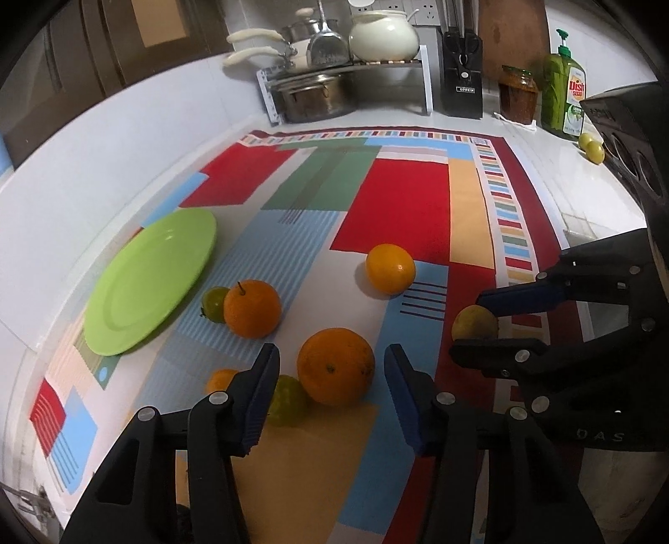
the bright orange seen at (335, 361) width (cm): 3.9
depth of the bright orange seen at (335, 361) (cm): 11.8
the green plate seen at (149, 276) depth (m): 0.249
